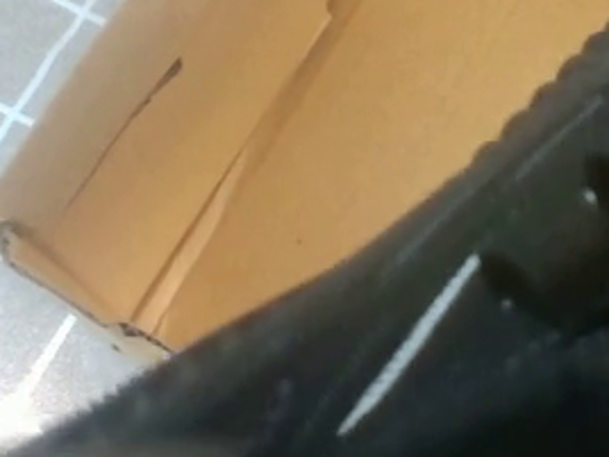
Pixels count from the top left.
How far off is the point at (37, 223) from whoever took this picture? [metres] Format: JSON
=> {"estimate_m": 0.293}
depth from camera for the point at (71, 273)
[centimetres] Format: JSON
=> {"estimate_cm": 31.3}
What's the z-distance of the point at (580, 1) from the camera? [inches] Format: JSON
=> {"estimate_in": 15.6}
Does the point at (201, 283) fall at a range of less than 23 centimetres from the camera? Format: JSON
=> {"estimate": false}
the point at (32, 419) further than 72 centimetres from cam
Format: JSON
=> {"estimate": false}
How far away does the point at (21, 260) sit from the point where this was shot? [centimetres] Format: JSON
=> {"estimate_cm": 29.1}
